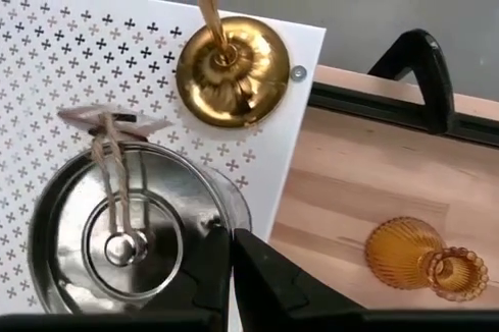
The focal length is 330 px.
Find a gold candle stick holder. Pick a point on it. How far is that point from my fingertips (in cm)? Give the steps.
Where the fingertips would meet: at (234, 240), depth ~ 10.9 cm
Gold candle stick holder: at (413, 263), depth ~ 27.8 cm
Ahead = object depth - fingertip depth = 27.8 - 10.9 = 16.9 cm
Right of the fingertips ~ 16.9 cm
Down from the fingertips ~ 4.9 cm
Total distance = sqrt(ahead**2 + right**2 + down**2) = sqrt(16.9**2 + 16.9**2 + 4.9**2) = 24.4 cm
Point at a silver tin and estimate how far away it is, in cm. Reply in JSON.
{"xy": [96, 278], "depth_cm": 12.1}
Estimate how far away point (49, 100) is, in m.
0.22
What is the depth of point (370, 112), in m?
0.32
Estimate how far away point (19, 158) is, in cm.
22.4
